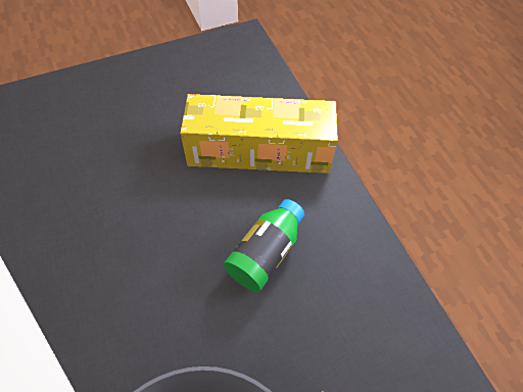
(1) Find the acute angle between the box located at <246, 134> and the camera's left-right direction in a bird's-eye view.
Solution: 3 degrees
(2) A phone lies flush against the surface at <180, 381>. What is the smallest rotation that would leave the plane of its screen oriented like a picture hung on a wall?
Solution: 5 degrees
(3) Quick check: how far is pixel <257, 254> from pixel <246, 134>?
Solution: 14.7 centimetres
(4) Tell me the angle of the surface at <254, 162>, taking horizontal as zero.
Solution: 90 degrees
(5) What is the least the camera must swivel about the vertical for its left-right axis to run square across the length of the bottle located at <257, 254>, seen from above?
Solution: 33 degrees
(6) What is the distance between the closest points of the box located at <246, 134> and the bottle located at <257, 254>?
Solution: 6.2 centimetres
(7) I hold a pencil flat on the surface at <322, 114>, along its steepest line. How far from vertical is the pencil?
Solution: 90 degrees
